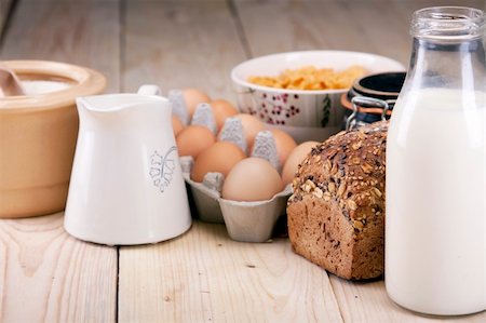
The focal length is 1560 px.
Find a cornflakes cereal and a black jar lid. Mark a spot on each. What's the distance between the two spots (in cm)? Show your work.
Cornflakes cereal: pixel (311, 78), depth ~ 139.6 cm
Black jar lid: pixel (375, 91), depth ~ 125.7 cm
Offset across the image ~ 4.9 cm
Depth offset = 139.6 - 125.7 = 13.9 cm
Distance = sqrt(offset across the image**2 + depth offset**2) = sqrt(4.9**2 + 13.9**2) = 14.7 cm
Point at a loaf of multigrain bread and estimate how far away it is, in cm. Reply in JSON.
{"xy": [341, 203], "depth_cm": 112.1}
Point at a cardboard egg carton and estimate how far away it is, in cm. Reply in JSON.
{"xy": [238, 211], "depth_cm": 118.3}
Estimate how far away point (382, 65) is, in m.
1.450
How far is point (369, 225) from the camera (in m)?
1.117
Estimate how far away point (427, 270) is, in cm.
107.0
